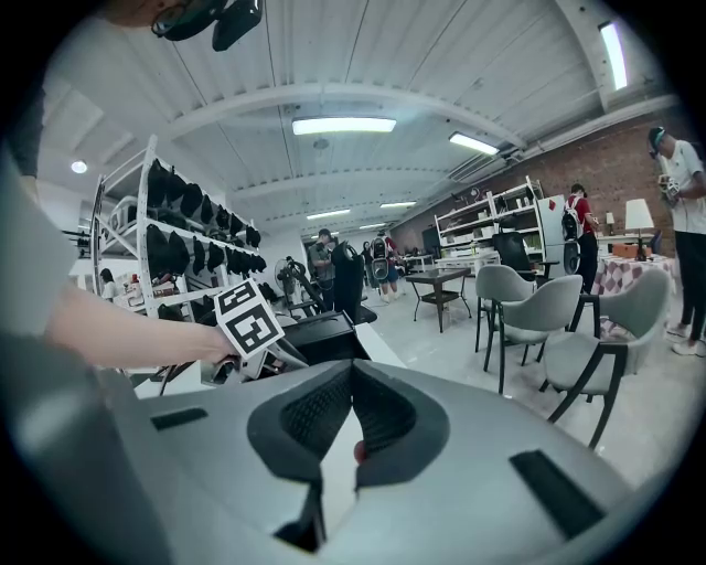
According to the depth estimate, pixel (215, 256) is 3.5 ft from the camera.
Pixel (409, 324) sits 7.2 ft from the camera.
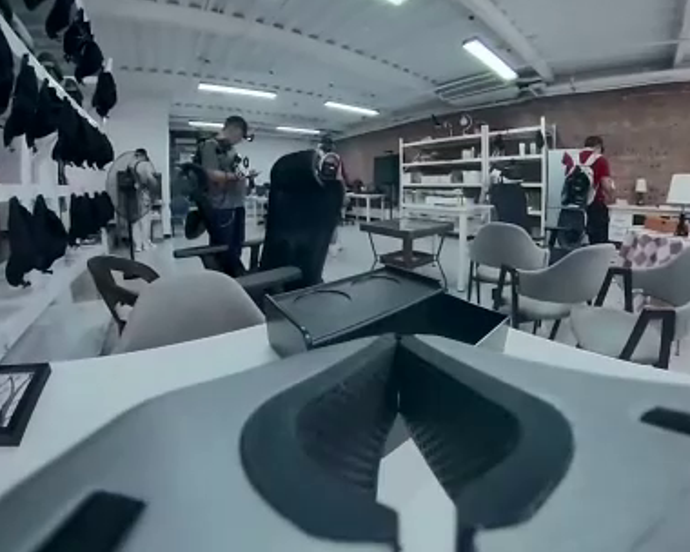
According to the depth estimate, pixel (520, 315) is 3.7 ft from the camera.
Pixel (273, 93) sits 11.7 ft from the camera.
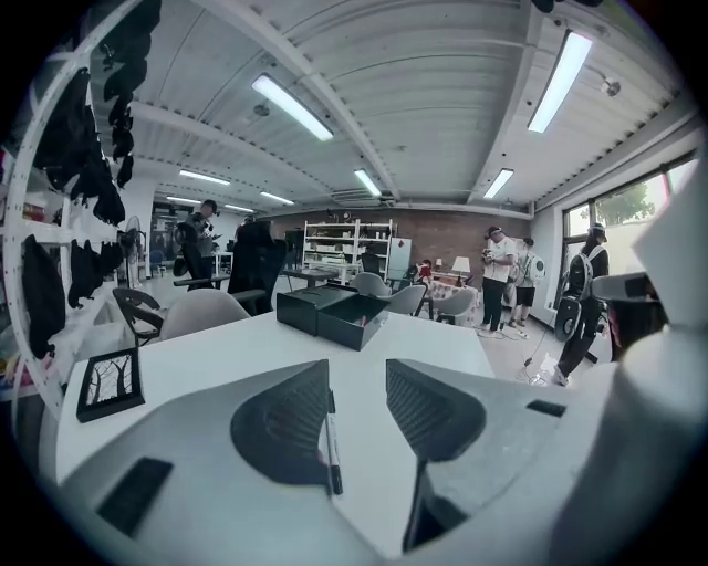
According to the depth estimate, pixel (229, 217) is 15.2 ft from the camera.
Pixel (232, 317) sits 1.9 ft from the camera.
